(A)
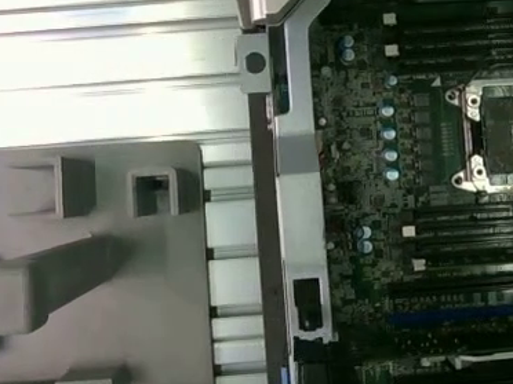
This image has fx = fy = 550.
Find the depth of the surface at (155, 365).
37.8 cm.

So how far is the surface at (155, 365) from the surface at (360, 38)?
25.8 cm.

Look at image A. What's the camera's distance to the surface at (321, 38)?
35.4 cm.

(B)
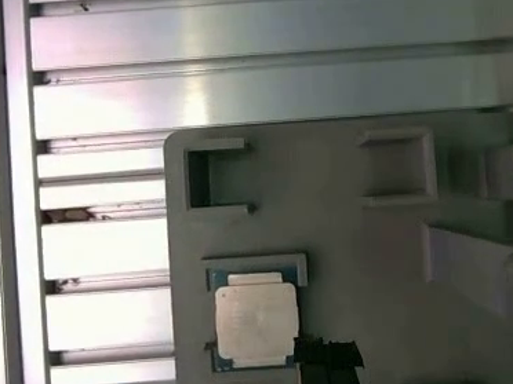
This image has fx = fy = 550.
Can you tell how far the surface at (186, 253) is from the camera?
30.8 cm.

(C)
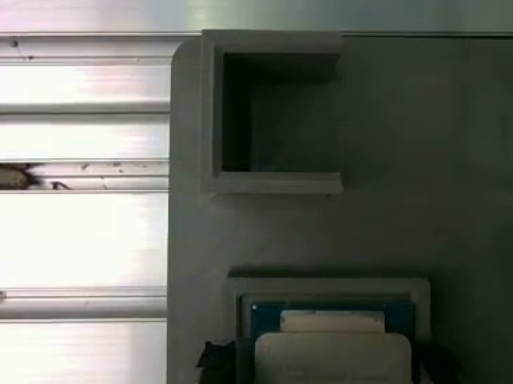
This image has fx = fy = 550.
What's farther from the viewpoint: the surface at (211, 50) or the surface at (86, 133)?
The surface at (86, 133).

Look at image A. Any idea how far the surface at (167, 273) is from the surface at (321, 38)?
18.8 cm.

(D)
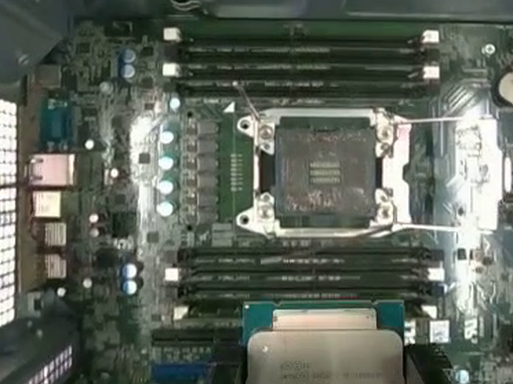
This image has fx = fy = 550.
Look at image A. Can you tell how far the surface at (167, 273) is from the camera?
37.6 cm.

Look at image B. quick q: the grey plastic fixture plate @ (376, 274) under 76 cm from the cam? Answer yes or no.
Yes.

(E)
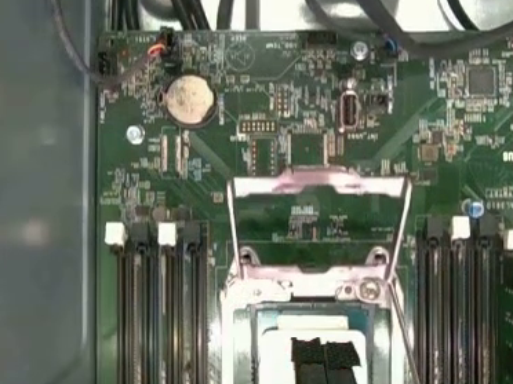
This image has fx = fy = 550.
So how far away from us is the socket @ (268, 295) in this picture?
22.7 cm.

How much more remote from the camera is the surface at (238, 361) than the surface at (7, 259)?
6.2 cm.

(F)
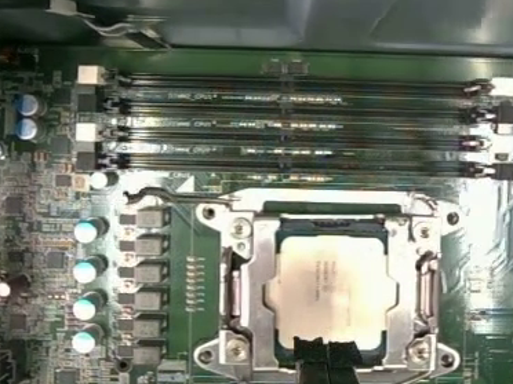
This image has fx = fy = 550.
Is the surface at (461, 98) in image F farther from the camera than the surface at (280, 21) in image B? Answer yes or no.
No.

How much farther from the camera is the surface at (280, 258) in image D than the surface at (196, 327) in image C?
15.8 cm.

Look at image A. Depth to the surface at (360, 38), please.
35.2 cm.

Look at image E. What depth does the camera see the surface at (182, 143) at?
23.3 cm.

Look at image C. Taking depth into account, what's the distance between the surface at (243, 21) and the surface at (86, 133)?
6.0 cm.

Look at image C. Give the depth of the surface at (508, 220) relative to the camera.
16.2 cm.

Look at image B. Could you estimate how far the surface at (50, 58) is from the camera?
31.6 cm.

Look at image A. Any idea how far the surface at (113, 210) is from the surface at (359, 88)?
18.4 cm.

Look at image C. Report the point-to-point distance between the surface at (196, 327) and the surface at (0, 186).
7.7 cm.

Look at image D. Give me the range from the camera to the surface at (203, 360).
32.7 cm.

